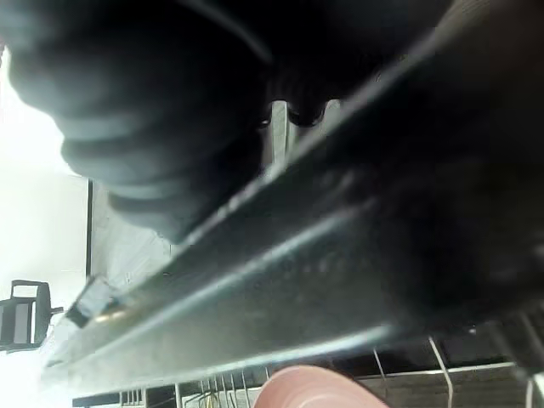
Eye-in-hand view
Seen from the camera, the surface at 263,197 lies at a depth of 2.2 inches.
As far as I can tell, the dishwasher door seen at 255,288 is 2.2 inches from the camera.
The distance between the lens and the surface at 100,319 is 4.7 inches.
Comparing the surface at 232,306 and the surface at 130,350, the more distant object is the surface at 130,350.
